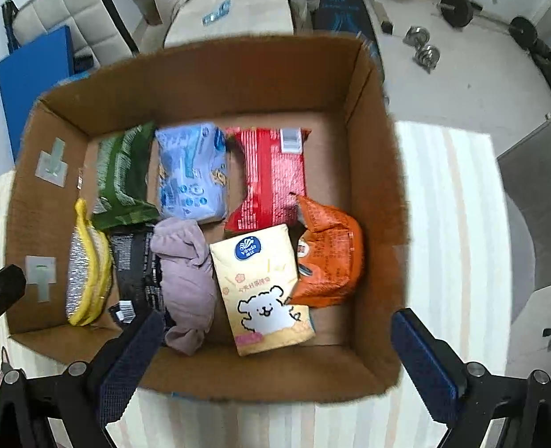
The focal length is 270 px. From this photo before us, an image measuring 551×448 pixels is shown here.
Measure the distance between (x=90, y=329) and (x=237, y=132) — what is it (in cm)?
26.0

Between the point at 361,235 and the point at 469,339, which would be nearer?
the point at 361,235

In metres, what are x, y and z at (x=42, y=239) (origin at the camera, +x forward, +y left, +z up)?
(0.217, 0.254, -0.015)

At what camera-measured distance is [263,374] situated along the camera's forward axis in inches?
6.87

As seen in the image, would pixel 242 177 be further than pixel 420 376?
Yes

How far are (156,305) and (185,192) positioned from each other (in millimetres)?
109

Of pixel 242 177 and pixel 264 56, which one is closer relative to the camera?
pixel 264 56

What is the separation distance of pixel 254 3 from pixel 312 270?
94.9cm

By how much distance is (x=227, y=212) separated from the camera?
257 millimetres

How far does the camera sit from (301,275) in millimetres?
198

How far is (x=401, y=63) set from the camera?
1.09 meters

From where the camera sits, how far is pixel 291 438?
0.735ft

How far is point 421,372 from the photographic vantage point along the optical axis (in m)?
0.08

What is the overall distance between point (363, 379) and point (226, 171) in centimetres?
21.1

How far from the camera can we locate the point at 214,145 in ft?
0.80

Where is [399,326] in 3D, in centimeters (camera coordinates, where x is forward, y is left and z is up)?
(9.8, -5.1, -4.2)

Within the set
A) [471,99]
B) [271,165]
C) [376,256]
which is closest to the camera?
[376,256]

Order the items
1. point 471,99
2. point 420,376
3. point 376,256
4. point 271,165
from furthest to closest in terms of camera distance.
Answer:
point 471,99
point 271,165
point 376,256
point 420,376

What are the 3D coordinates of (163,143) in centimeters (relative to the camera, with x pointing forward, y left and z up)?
(23.9, 10.7, 7.7)

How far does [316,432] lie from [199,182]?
27.8 centimetres

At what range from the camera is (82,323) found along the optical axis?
0.753 feet

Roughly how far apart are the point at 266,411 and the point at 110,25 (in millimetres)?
976

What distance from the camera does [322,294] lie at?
19.6 centimetres
